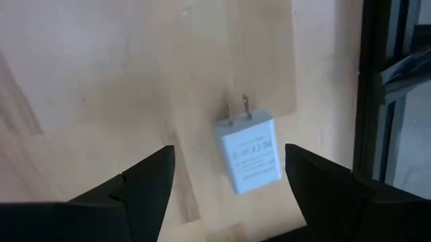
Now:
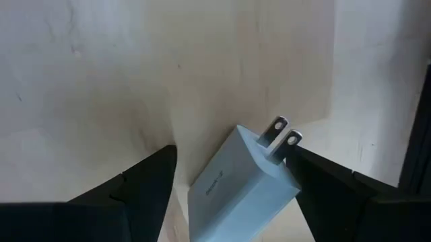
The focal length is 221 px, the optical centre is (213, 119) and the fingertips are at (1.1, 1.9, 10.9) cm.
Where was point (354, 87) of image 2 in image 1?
[311, 91]
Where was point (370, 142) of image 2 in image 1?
[328, 131]
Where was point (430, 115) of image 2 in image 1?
[363, 109]
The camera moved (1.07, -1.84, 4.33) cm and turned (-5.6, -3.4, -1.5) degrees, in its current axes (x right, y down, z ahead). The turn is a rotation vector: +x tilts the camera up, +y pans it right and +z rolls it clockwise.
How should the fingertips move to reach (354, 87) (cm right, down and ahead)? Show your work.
Match in image 1: (311, 91)
Lens distortion: small
Corrected for the turn = (311, 91) rotated by (5.6, 3.4, 1.5) degrees = (330, 70)
Disparity in x = 330 - 354 = -24 px
Pixels from centre = 330 - 213 = 117 px
Depth = (focal length * move right - pixels from centre * move ahead) / disparity = (221 * 1.07 - 117 * 4.33) / (-24) = (236.47 - 506.61) / (-24) = -270.14 / (-24) = 11.3 cm
Right of the camera = (x - centre x) * depth / focal length = (354 - 213) * 11.3 / 221 = 7.2 cm
Down from the camera = (y - centre y) * depth / focal length = (87 - 119) * 11.3 / 221 = -1.6 cm
From the fingertips = (right, down, depth) - fingertips = (7.2, -1.6, 11.3) - (1.1, 1.9, 10.9) = (6.1, -3.5, 0.4) cm
Between the fingers? no
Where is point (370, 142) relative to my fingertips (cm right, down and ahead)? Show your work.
Match in image 1: (328, 131)
Lens distortion: small
Corrected for the turn = (328, 131) rotated by (5.6, 3.4, 1.5) degrees = (345, 113)
Disparity in y = 113 - 142 = -29 px
Pixels from centre = 113 - 119 = -6 px
Depth = (focal length * move down - pixels from centre * move ahead) / disparity = (221 * (-1.84) - (-6) * 4.33) / (-29) = (-406.64 - (-25.98)) / (-29) = -380.66 / (-29) = 13.1 cm
Right of the camera = (x - centre x) * depth / focal length = (370 - 213) * 13.1 / 221 = 9.3 cm
Down from the camera = (y - centre y) * depth / focal length = (142 - 119) * 13.1 / 221 = 1.4 cm
From the fingertips = (right, down, depth) - fingertips = (9.3, 1.4, 13.1) - (1.1, 1.9, 10.9) = (8.2, -0.5, 2.2) cm
Between the fingers? no
